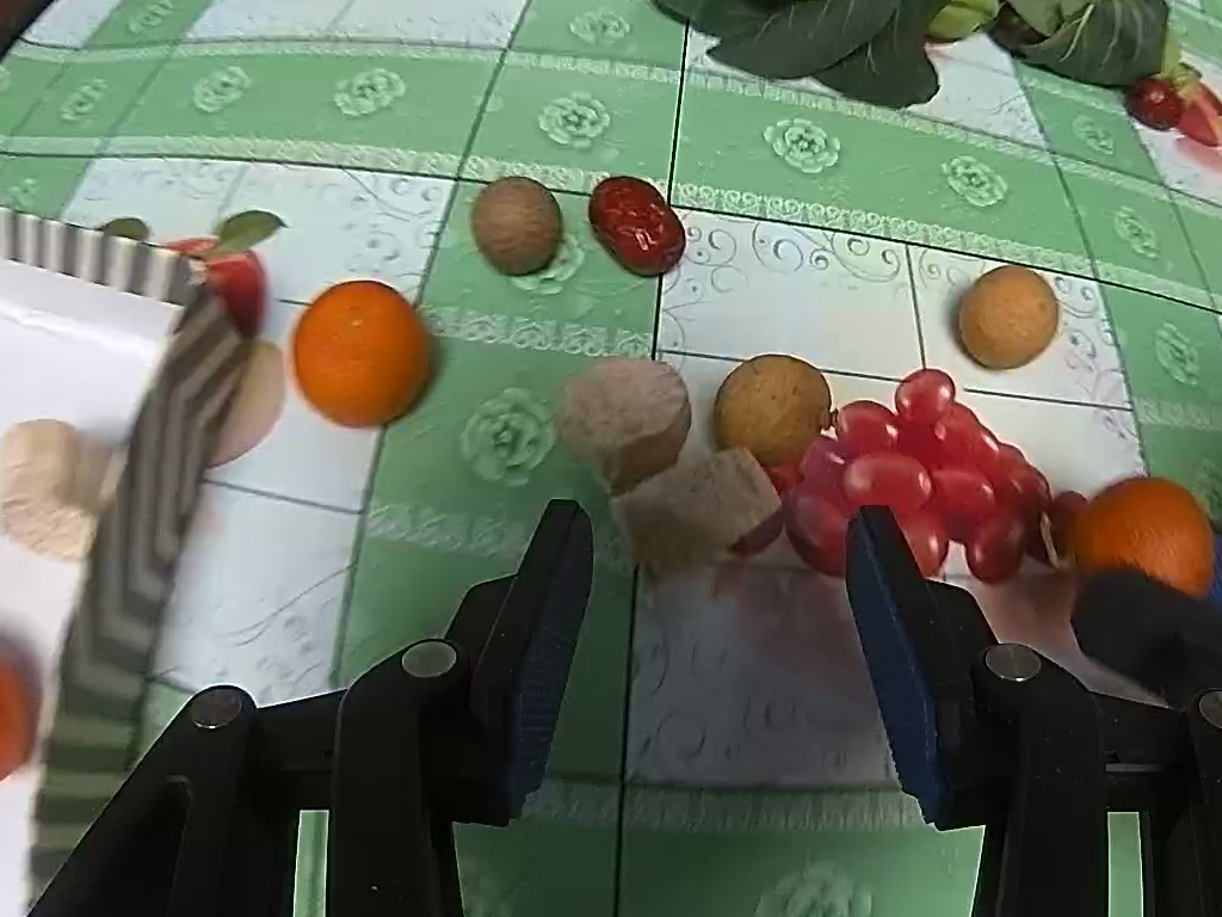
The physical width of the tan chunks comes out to 3 centimeters.
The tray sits 10 centimeters from the camera.
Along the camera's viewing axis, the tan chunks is 13 centimeters out.
